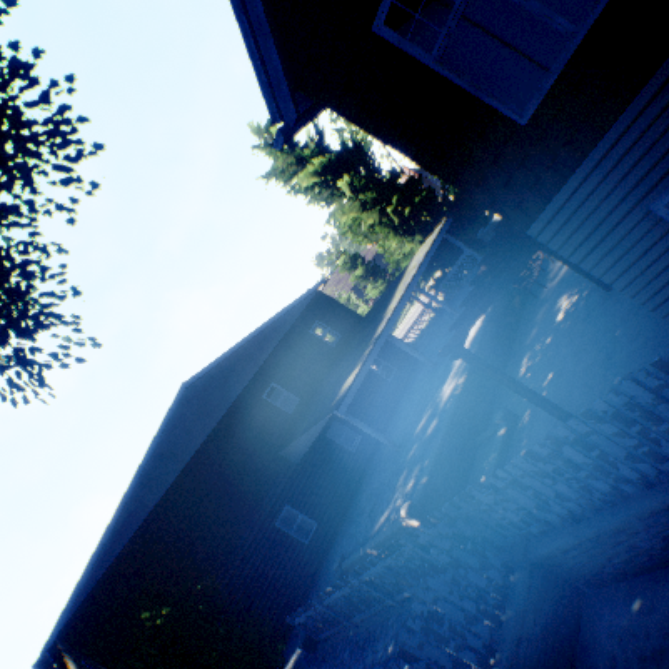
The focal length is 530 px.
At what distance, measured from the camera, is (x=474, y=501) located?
7.18m

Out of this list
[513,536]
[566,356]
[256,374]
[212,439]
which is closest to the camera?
[513,536]

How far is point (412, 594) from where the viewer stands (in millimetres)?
10012

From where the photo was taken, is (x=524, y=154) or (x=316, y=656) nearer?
(x=524, y=154)

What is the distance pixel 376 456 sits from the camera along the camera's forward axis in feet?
81.5

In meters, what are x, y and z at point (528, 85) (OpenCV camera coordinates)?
(3.40, -4.30, 9.61)

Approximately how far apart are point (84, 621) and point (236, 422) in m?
9.41

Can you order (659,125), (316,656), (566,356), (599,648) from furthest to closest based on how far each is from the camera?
(316,656)
(566,356)
(599,648)
(659,125)

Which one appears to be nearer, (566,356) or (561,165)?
(561,165)

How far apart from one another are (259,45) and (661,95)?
4420 mm

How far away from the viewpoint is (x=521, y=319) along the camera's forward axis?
19.1m

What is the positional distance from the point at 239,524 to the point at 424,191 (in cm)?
2040

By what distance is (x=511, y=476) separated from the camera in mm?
6471

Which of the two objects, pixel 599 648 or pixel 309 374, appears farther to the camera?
pixel 309 374

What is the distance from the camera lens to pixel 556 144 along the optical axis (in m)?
6.28

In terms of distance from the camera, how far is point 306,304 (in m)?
29.6

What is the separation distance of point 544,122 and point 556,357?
876 cm

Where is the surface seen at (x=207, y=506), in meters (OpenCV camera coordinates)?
(-5.10, 6.99, 21.21)

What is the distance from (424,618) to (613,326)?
26.7ft

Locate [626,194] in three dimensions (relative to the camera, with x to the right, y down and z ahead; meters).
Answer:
(3.41, -1.61, 6.28)

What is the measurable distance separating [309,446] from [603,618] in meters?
16.3

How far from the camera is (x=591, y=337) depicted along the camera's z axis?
1237cm

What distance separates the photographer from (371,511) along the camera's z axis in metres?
18.7
